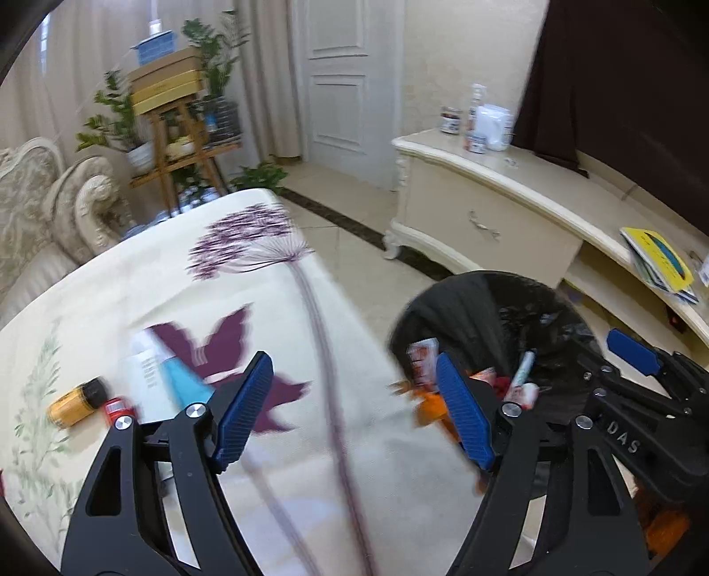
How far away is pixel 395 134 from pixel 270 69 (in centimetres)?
105.6

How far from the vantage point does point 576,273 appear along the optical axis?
62.1 centimetres

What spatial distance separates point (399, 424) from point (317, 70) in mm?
1997

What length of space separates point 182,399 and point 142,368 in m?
0.04

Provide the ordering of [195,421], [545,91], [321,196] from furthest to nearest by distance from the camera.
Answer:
1. [321,196]
2. [545,91]
3. [195,421]

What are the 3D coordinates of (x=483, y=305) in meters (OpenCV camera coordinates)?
(0.161, 0.025, 0.319)

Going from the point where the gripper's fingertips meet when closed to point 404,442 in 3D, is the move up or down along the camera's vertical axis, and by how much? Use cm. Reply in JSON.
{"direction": "down", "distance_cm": 4.9}

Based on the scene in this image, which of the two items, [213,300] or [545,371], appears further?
[545,371]

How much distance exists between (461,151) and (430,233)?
1.066 feet

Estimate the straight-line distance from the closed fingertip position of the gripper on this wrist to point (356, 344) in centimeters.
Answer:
4.2

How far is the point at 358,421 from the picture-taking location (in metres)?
0.14

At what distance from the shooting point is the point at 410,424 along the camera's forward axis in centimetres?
13.5

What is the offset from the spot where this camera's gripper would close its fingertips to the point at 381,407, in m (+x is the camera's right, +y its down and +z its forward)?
(0.015, 0.033, 0.011)

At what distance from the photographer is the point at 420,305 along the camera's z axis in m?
0.30

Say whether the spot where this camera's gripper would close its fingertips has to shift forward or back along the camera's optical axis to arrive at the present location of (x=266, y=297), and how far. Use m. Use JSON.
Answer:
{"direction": "forward", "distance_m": 0.068}

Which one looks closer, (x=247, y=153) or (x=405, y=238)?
(x=405, y=238)

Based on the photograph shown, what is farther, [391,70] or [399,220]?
[391,70]

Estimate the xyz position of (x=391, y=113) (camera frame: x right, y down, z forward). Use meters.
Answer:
(0.201, -0.957, 1.289)

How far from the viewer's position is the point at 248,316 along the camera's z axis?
187mm

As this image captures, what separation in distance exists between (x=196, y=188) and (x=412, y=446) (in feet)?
4.47

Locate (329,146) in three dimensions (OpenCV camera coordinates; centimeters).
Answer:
(-19.0, -99.9, 178.1)

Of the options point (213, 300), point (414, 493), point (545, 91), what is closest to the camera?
point (414, 493)

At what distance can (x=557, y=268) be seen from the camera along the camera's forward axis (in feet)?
2.06

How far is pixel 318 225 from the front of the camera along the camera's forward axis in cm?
137.6

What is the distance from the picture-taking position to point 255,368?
0.10 metres

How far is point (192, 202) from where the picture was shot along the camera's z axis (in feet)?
3.71

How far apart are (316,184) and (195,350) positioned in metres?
1.70
